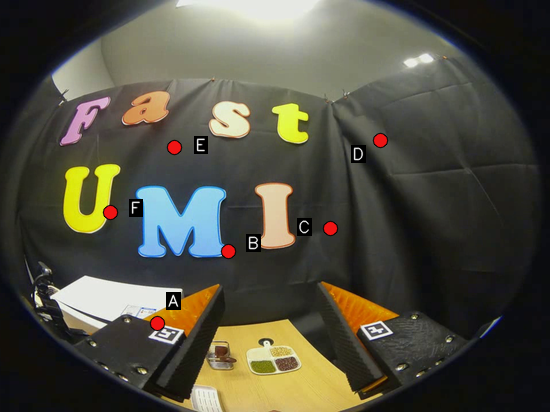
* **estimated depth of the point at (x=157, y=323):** 7.0 cm.
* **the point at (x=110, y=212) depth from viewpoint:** 47.1 cm.
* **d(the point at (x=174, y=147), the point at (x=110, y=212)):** 38.1 cm.
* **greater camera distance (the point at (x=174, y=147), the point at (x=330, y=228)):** The point at (x=330, y=228).
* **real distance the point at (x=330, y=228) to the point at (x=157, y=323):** 79.9 cm.
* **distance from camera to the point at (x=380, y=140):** 64.8 cm.
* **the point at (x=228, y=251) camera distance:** 65.4 cm.
